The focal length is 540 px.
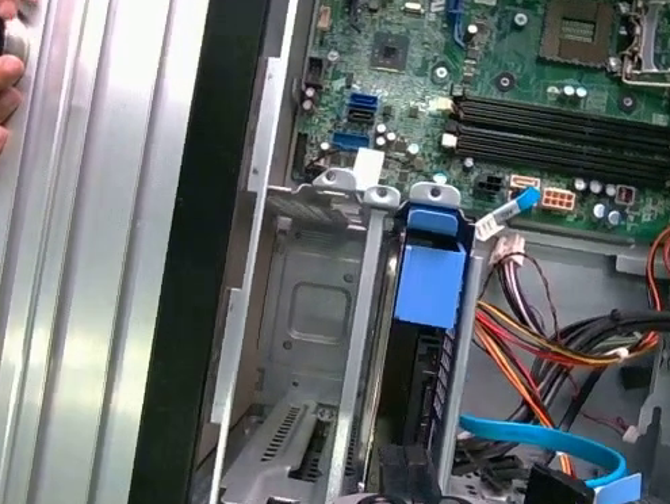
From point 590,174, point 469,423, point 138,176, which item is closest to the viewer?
point 469,423

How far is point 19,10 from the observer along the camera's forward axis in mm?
359

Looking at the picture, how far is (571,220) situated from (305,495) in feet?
0.719

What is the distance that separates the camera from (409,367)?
18.6 centimetres

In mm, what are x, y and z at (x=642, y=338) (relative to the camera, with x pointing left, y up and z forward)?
(-167, -47, 278)

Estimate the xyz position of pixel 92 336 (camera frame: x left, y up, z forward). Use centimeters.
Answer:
(15.6, -5.5, 35.3)

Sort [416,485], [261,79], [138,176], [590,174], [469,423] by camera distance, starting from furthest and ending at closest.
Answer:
[138,176] > [590,174] > [469,423] > [261,79] > [416,485]

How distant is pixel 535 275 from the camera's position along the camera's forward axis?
0.324 m

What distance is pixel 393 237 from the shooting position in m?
0.194

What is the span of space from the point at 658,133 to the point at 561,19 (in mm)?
90

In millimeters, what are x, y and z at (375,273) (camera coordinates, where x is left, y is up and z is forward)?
(-14, -7, 188)

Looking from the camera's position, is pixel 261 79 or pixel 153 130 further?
pixel 153 130

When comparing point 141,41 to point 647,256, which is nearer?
point 647,256

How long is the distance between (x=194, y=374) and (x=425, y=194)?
0.095 metres

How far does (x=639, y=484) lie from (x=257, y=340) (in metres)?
0.232

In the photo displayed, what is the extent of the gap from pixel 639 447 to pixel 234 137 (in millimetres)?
305

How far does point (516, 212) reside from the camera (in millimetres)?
269

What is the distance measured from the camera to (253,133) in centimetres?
17.6

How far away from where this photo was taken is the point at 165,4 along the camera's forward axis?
1.159 ft

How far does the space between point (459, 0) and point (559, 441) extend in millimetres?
248

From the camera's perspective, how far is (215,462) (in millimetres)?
176

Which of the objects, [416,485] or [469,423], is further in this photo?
[469,423]

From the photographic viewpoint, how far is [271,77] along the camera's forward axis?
0.178 m
